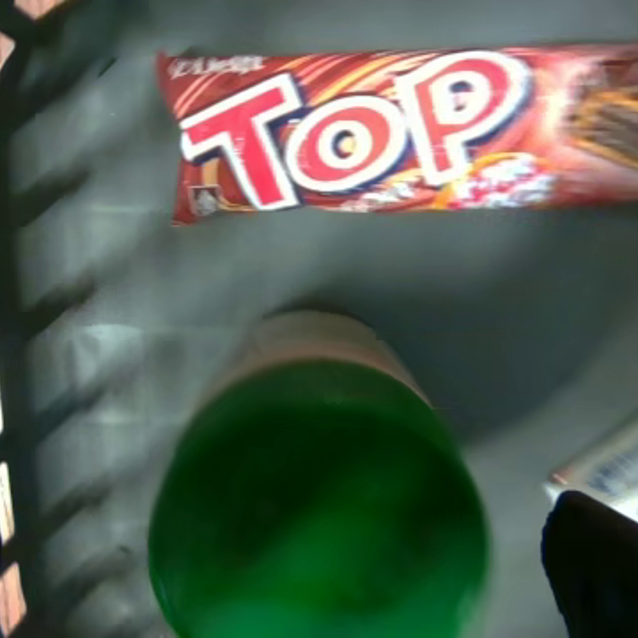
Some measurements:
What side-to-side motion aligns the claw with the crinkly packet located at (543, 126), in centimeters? 7.5 right
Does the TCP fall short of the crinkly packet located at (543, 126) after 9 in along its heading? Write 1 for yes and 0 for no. 0
